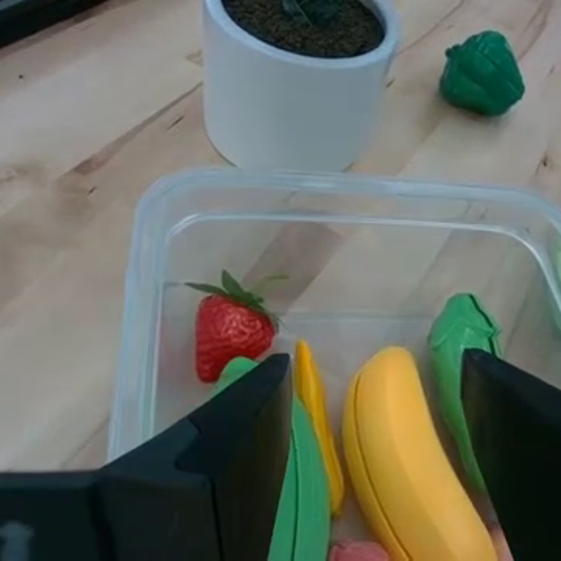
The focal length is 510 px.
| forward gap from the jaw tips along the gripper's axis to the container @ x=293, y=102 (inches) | 5.9 |
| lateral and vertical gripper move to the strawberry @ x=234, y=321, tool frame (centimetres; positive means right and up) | [-4.5, -2.1] |
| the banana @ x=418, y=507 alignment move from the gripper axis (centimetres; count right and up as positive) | [1.9, -6.7] |
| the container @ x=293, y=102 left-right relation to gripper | left |
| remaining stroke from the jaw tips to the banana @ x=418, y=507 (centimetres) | 3.2 |
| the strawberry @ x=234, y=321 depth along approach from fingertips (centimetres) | 7.5 |
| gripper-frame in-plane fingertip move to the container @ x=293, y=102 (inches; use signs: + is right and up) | [-1.0, 2.2] |
